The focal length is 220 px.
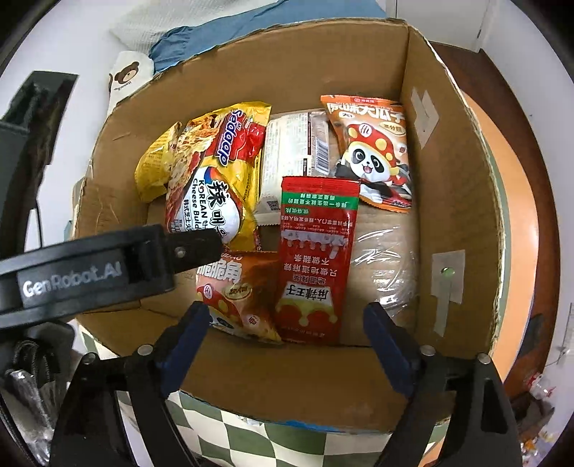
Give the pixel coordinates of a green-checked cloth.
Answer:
(287, 441)

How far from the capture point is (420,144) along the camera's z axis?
5.47 inches

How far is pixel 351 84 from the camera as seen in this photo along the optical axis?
161mm

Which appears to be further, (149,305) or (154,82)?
(149,305)

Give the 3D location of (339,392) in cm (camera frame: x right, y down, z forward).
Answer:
(2.9, 7.9, 9.6)

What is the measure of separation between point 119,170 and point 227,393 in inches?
10.66

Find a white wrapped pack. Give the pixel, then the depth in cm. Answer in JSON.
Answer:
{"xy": [287, 150], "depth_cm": 17.2}

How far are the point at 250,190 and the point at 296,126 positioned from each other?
70 millimetres

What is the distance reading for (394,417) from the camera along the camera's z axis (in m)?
0.067

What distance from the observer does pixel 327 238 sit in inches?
6.17

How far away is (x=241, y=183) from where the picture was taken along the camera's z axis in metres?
0.189

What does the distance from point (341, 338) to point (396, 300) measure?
0.055m

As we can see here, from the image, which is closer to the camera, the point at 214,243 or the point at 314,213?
the point at 214,243

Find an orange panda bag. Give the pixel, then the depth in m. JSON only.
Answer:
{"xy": [373, 150], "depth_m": 0.152}

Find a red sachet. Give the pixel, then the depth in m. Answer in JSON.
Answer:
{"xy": [315, 258], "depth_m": 0.160}

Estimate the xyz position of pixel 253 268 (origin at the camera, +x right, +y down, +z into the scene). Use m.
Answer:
(-0.022, 0.017, 0.150)

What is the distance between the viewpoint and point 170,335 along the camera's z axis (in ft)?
0.250

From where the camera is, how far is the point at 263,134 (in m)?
0.197

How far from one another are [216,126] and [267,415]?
23.5cm

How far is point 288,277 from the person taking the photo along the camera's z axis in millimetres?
167

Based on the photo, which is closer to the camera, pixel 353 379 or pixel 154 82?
pixel 353 379

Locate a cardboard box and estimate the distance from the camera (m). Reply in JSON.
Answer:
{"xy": [451, 173], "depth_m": 0.098}

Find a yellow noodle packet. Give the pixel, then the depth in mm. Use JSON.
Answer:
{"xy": [211, 183], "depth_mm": 180}
